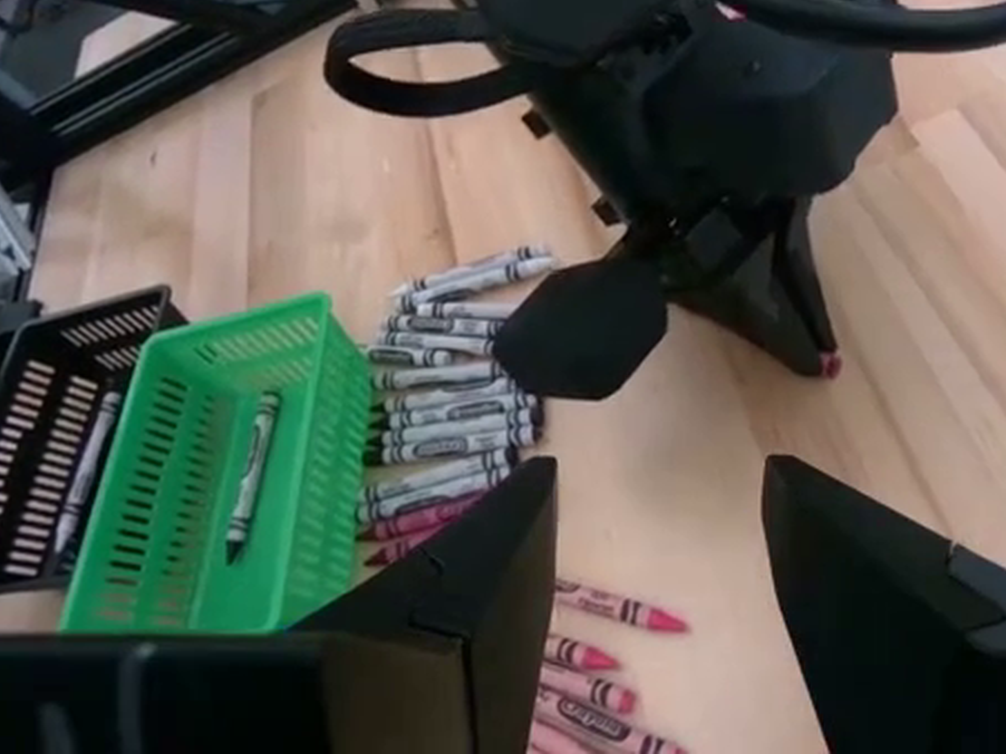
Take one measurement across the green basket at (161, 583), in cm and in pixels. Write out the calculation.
Physical size ≈ 11.6 cm
Edge pixels: (110, 454), (359, 478)
Size in the image = √((359 - 110)² + (478 - 454)²) = 250 px
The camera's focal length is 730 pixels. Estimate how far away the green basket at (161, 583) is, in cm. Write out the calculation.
Distance from the camera = focal length · physical size / size in the image = 730 · 11.6 / 250 = 33.9 cm
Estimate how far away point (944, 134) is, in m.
0.33
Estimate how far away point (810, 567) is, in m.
0.09
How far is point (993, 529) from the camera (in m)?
0.25
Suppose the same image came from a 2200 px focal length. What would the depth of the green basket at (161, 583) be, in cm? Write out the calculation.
Distance from the camera = focal length · physical size / size in the image = 2200 · 11.6 / 250 = 102.1 cm
